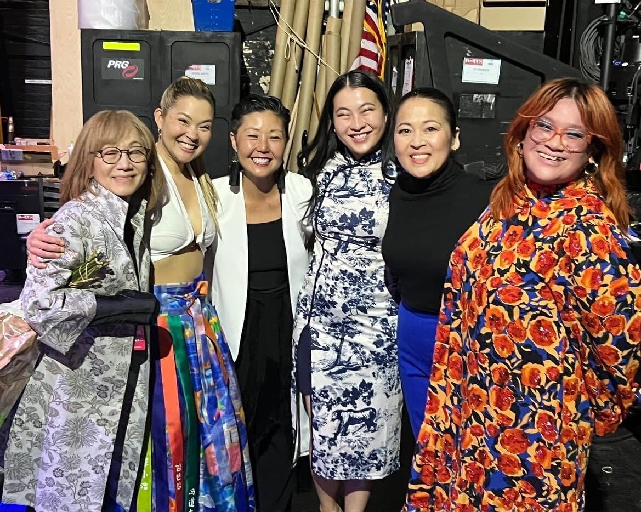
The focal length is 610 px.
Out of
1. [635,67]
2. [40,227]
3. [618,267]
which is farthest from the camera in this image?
[635,67]

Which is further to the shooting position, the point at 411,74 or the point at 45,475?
the point at 411,74

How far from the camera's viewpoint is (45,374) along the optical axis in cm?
179

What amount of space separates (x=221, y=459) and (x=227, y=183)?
3.14 feet

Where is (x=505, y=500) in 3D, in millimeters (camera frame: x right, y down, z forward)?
(463, 612, 1527)

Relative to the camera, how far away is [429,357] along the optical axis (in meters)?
1.88

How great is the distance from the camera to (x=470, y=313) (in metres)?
1.58

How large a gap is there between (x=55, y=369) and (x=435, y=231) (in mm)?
1184

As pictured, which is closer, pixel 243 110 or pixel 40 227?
pixel 40 227

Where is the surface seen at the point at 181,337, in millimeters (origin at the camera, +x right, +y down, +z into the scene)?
(-443, 260, 1953)

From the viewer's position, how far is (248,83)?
455 centimetres

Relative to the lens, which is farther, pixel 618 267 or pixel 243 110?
pixel 243 110

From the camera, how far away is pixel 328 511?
2.21 m

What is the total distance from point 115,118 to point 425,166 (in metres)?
0.93

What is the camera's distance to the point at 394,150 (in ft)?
6.67

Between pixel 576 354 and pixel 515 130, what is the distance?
58cm

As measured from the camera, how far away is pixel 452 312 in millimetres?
1662

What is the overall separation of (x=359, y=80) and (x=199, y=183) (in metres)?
0.67

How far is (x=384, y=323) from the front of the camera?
2.03m

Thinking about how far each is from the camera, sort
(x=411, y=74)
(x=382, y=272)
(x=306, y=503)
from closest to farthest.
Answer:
1. (x=382, y=272)
2. (x=306, y=503)
3. (x=411, y=74)

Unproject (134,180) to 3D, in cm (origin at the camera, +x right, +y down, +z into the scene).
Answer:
(-56, -23, 183)

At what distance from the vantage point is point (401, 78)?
3.21m

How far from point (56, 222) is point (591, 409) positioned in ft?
4.88
